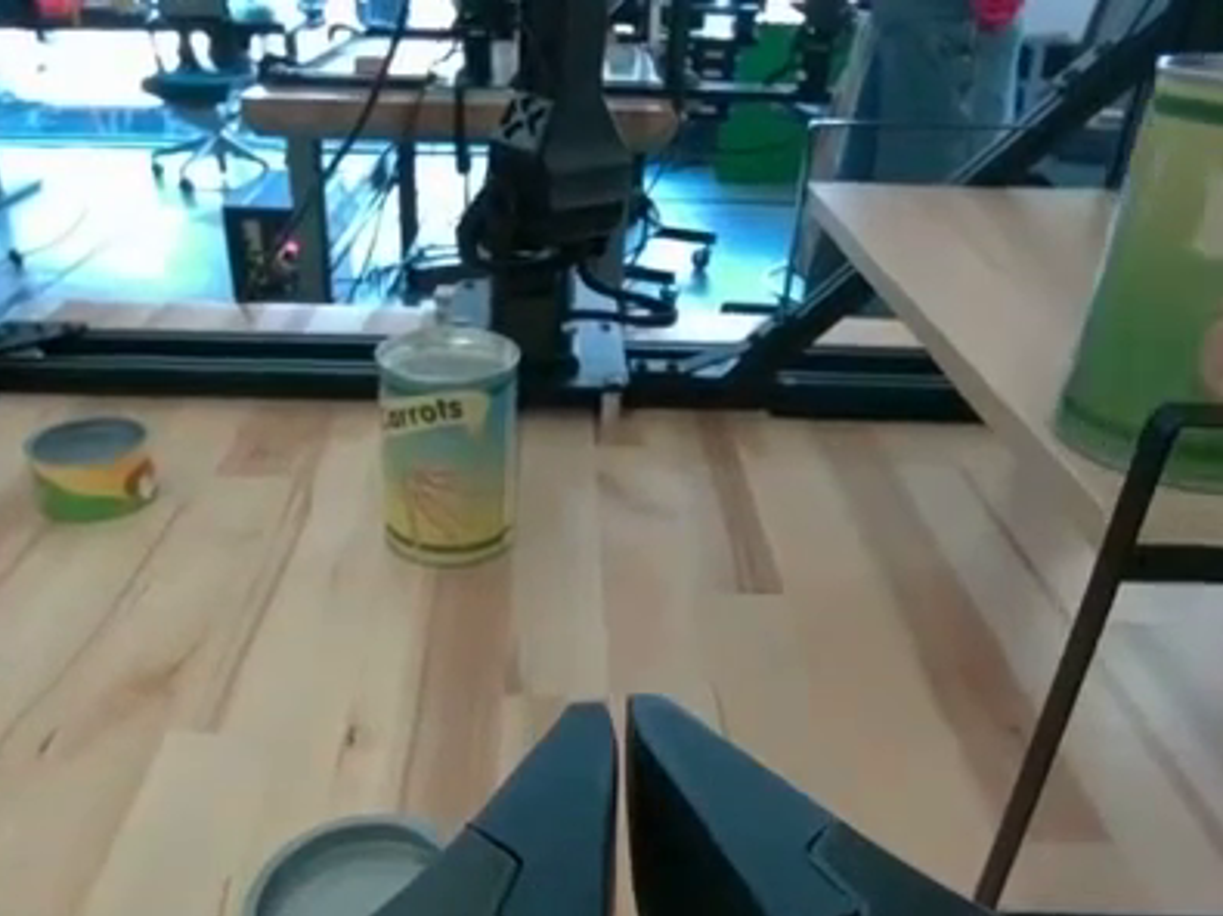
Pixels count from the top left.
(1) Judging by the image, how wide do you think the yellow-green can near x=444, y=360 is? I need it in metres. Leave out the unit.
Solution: 0.063
